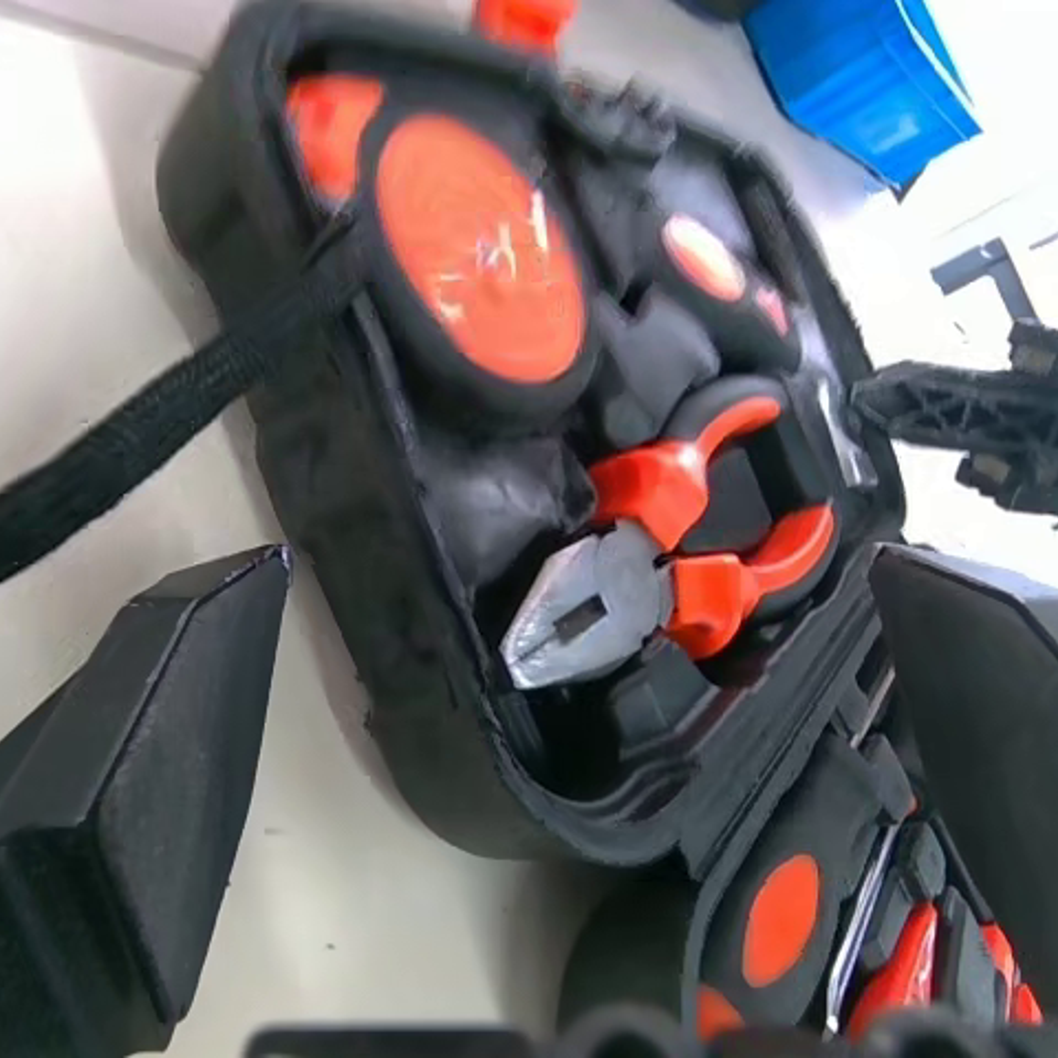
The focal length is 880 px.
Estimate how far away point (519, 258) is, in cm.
15.3
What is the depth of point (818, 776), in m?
0.196
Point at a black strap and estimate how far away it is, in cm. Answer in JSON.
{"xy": [71, 508], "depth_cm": 9.5}
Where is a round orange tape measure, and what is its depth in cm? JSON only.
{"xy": [479, 232], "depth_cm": 14.6}
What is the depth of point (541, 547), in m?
0.148
